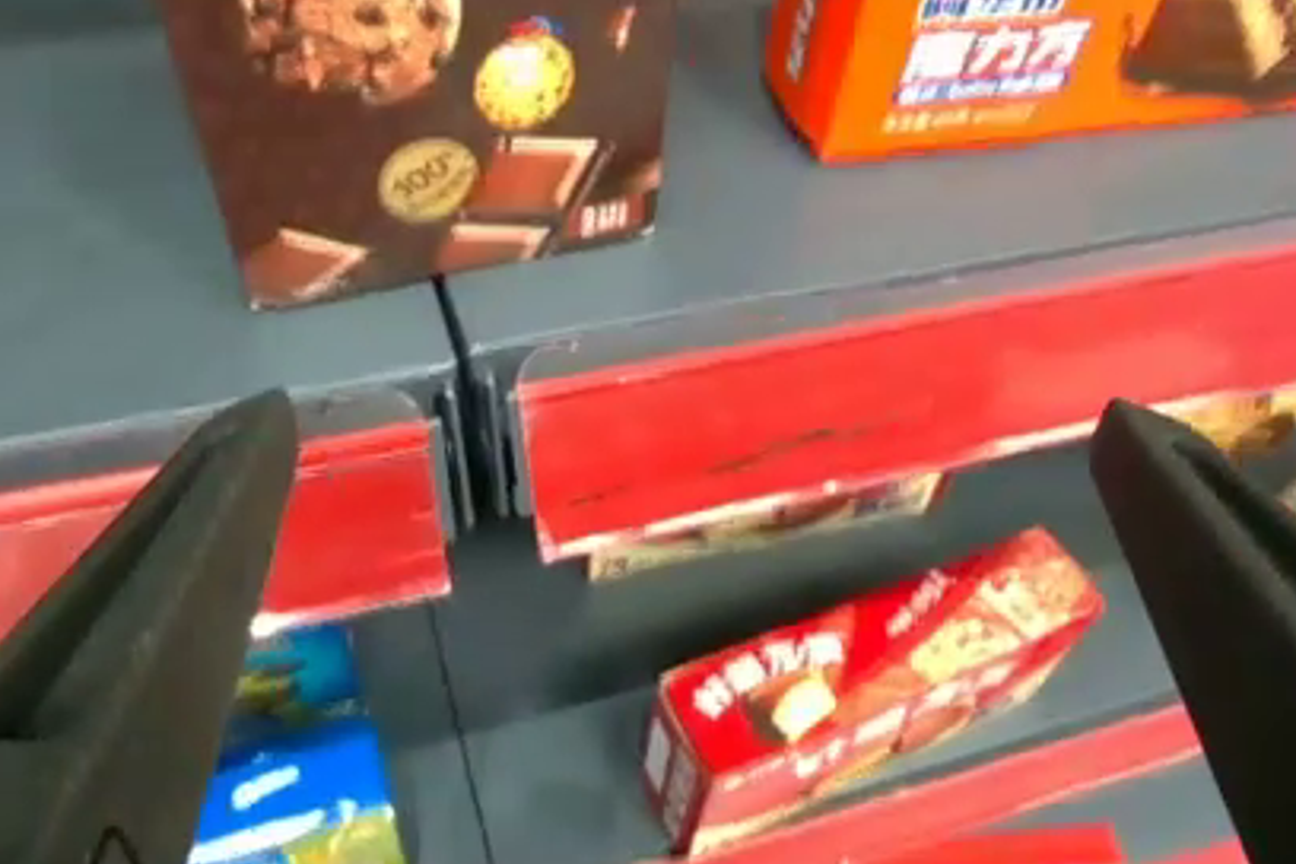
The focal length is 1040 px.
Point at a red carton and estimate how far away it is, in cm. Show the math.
Pixel: (868, 681)
Opposite edges: (647, 785), (1085, 568)
Apparent size = sqrt((1085 - 647)^2 + (785 - 568)^2) = 489 px
Real size ≈ 20.0 cm
Distance = focal length * real size / apparent size = 1040 * 20.0 / 489 = 42.5 cm
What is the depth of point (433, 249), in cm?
20.4
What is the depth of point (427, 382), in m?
0.200
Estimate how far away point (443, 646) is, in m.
0.474
